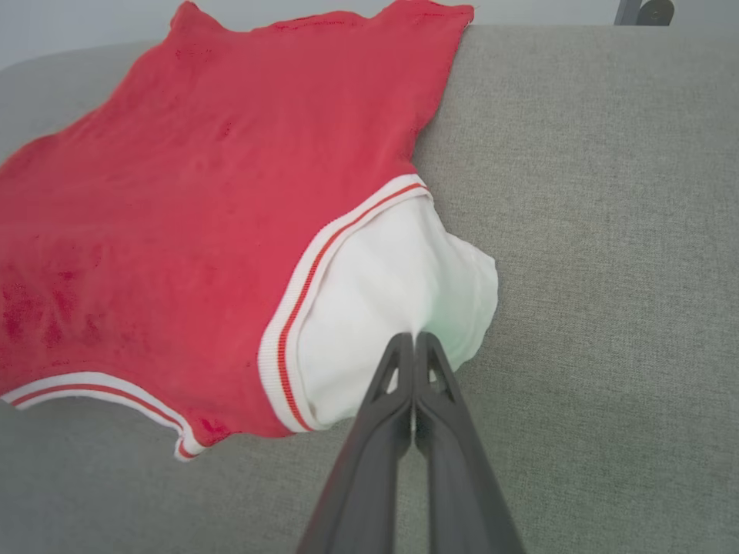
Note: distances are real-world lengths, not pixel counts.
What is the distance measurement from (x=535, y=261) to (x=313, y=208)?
5.27 inches

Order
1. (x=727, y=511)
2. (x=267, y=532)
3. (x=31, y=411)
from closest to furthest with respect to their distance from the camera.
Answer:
1. (x=727, y=511)
2. (x=267, y=532)
3. (x=31, y=411)

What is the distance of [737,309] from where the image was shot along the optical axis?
18.0 cm

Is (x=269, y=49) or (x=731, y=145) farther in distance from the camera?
(x=269, y=49)

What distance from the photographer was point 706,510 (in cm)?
15.6

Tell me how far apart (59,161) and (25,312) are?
6.12 inches

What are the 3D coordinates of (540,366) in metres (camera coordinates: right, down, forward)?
(0.090, 0.048, 0.194)

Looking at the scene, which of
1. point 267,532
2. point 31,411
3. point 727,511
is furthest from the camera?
point 31,411

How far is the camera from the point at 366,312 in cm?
13.7

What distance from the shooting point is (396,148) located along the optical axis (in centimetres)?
24.1

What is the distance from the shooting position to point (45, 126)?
15.78 inches

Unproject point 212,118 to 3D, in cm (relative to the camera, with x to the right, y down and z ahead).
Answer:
(-12.4, -12.5, 31.0)

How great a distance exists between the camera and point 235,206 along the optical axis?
9.86 inches

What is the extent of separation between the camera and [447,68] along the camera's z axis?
0.951 feet

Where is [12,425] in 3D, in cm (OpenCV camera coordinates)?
(-24.7, 10.3, 27.6)

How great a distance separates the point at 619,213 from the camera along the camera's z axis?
214 mm

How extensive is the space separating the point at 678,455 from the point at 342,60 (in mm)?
343

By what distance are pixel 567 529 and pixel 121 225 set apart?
0.309 m

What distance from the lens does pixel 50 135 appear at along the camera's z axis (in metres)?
0.358

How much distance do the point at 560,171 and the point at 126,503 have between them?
33.4cm

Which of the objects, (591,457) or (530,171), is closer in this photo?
(591,457)

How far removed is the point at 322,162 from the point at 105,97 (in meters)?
0.289

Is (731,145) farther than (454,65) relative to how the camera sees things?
No
